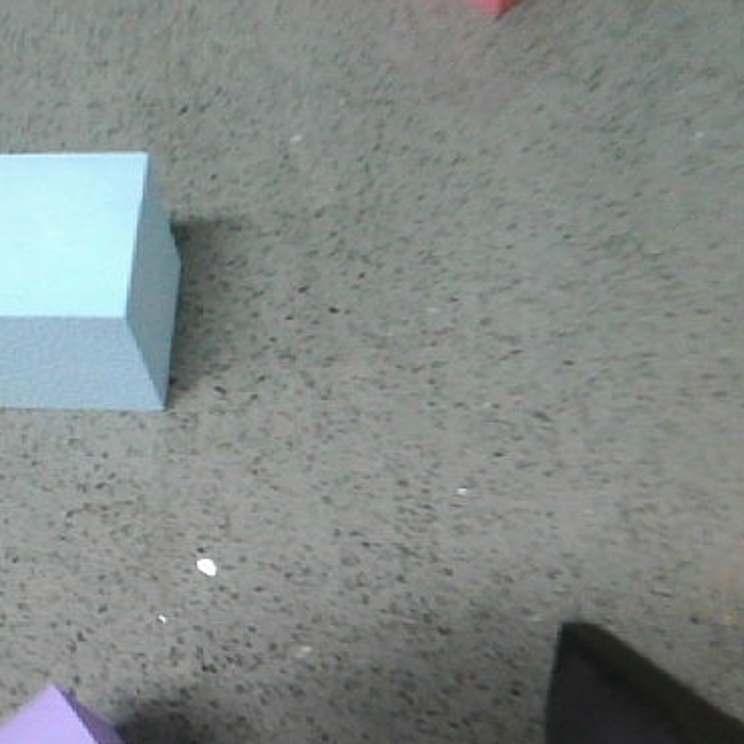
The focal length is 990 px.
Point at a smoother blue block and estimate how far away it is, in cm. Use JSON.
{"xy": [55, 292], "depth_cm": 29.1}
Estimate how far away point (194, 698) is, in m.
0.294
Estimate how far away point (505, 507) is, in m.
0.308
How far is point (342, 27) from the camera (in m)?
0.407
